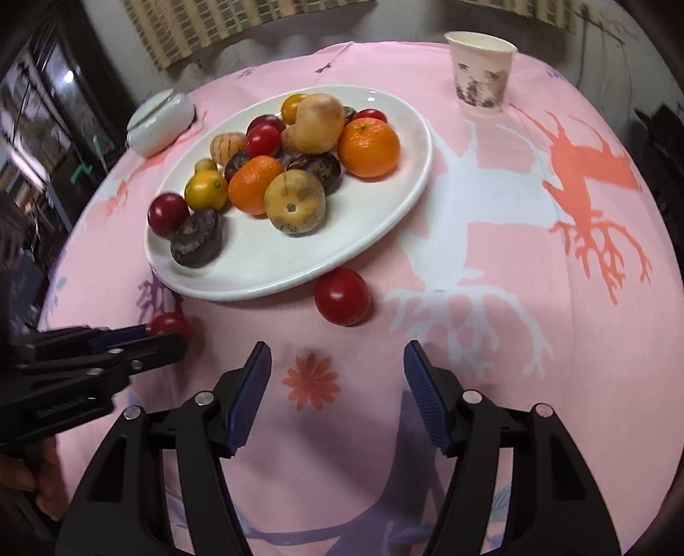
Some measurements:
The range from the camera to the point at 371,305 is 15.2 cm.
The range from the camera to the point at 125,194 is 30.7 cm.
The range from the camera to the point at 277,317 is 16.1 cm.
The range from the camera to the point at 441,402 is 7.3 cm.
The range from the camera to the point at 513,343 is 12.0 cm.
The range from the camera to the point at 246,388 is 8.3 cm.
